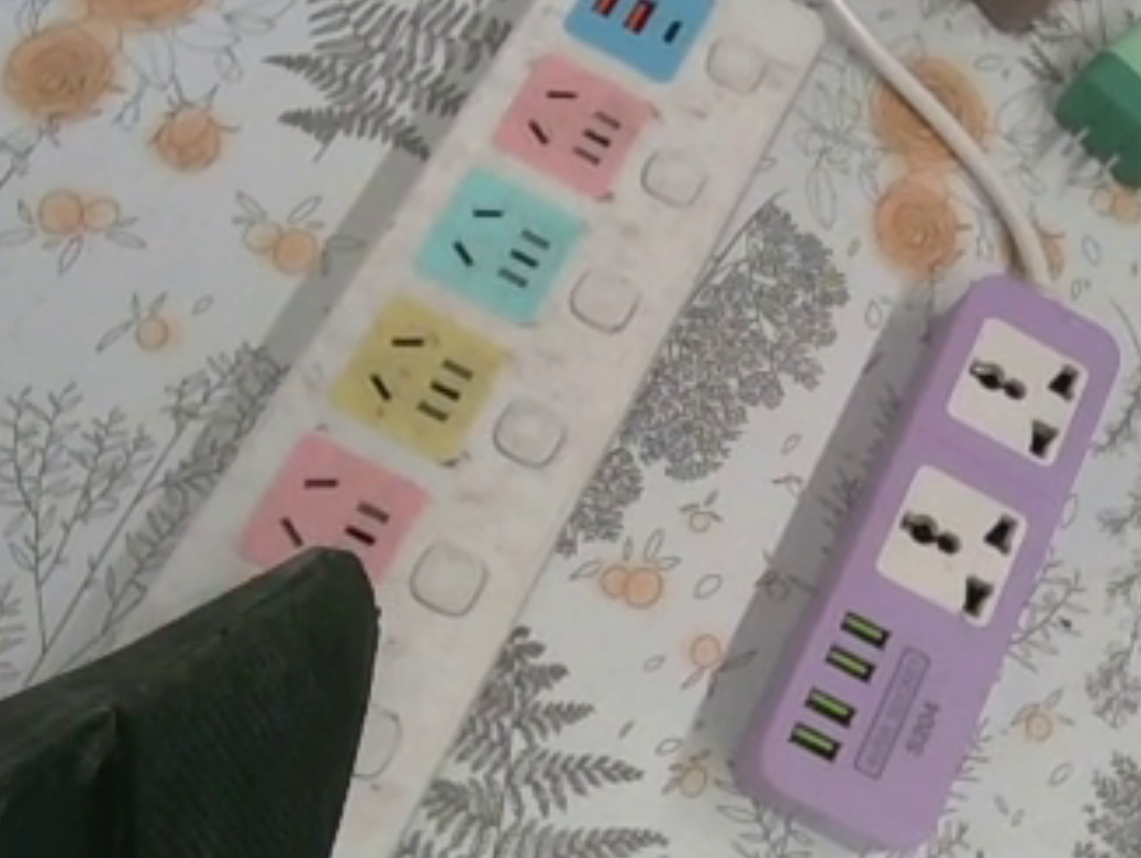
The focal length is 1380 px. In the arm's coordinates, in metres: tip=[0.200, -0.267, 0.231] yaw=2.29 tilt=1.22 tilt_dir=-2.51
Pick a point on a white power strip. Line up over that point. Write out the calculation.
White power strip: at (530, 232)
Where the gripper would land: (611, 760)
Error right in the picture ≈ -0.030 m
Error up in the picture ≈ 0.133 m
Picture right, in the arm's axes = (cos(yaw), sin(yaw)) = (cos(2.29), sin(2.29)) = (-0.659, 0.752)
Picture up, in the arm's axes = (-sin(yaw), cos(yaw)) = (-0.752, -0.659)
Move = error right × picture right + error up × picture up = -0.030 × (-0.659, 0.752) + 0.133 × (-0.752, -0.659) = (-0.080, -0.110) m
New position = tip + move = (0.200, -0.267) + (-0.080, -0.110) = (0.120, -0.377) m
Length of the move = √((-0.080)² + (-0.110)²) = 0.136 m
Lined up before the move (within 0.02 m)? 0.136 ≥ 0.02, so no
